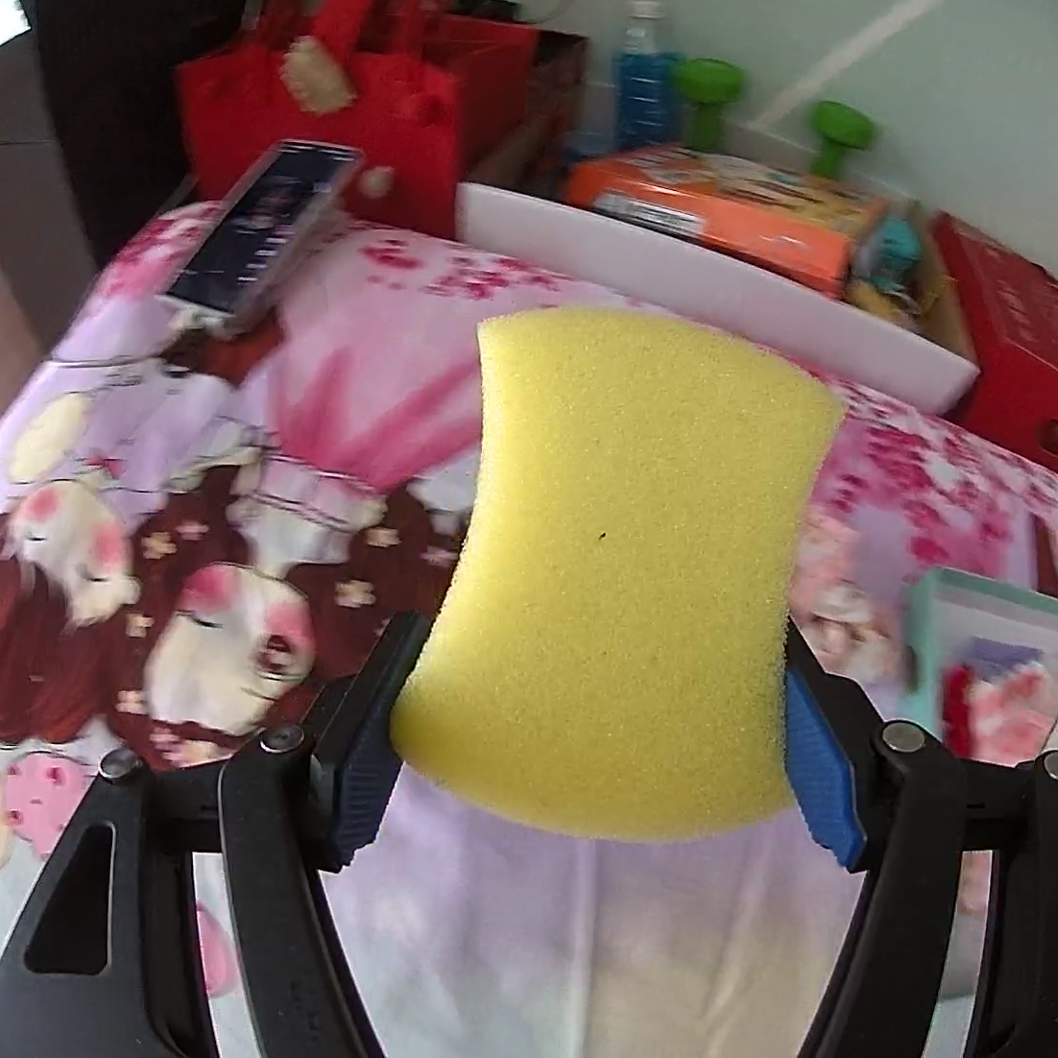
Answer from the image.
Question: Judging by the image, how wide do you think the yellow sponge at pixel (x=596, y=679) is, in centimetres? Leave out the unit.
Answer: 6.0

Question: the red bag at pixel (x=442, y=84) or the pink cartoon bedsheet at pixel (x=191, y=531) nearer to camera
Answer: pink cartoon bedsheet

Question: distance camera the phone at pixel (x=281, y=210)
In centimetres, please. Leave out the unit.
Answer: 33.5

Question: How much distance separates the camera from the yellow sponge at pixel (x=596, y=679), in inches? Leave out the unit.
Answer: 3.8

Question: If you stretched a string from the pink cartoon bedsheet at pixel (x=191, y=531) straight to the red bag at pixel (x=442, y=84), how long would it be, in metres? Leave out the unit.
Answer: 0.323

